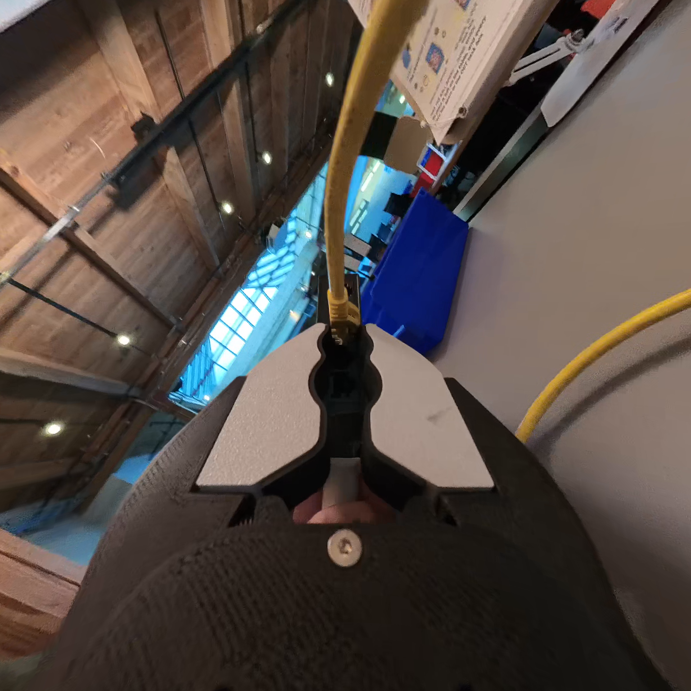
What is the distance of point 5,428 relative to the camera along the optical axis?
309.3 cm

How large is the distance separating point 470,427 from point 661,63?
0.328 meters

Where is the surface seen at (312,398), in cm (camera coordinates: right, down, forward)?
(-1.0, 1.6, 8.6)

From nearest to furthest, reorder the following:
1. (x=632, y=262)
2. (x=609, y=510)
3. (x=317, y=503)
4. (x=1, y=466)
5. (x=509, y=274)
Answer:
(x=609, y=510)
(x=632, y=262)
(x=317, y=503)
(x=509, y=274)
(x=1, y=466)

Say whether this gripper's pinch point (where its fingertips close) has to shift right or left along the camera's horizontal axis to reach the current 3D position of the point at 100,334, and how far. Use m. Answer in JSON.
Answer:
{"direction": "left", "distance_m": 3.142}

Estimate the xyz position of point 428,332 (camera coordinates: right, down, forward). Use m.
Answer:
(0.096, -0.016, 0.335)

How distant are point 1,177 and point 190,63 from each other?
87.31 inches

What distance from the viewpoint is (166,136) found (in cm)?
269.8

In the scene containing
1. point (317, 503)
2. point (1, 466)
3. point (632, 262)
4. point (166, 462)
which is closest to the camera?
point (166, 462)

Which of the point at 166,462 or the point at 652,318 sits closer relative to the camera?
the point at 166,462

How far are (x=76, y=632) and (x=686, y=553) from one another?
144 millimetres

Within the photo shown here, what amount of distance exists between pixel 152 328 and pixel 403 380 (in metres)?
5.557

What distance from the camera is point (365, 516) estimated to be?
17.3 centimetres

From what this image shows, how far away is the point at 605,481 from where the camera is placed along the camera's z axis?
11.1 cm

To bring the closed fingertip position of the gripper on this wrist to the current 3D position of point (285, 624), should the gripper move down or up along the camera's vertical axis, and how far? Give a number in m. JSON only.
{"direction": "down", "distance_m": 0.048}

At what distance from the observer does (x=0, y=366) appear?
8.055 ft

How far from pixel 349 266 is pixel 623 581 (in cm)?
313.1

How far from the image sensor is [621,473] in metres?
0.107

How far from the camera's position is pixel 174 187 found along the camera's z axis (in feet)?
11.627

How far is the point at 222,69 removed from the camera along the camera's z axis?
2.941m

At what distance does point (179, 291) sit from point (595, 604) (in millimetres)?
5706

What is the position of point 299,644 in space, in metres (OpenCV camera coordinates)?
(-0.006, 0.041, 0.040)

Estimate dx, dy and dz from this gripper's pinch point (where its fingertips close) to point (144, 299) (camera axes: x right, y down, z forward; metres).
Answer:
(-2.735, -0.610, 3.793)

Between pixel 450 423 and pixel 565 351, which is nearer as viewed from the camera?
pixel 450 423

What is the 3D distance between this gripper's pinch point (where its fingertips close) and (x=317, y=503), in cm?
12.6

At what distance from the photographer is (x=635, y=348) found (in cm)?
12.5

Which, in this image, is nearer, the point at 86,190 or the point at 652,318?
the point at 652,318
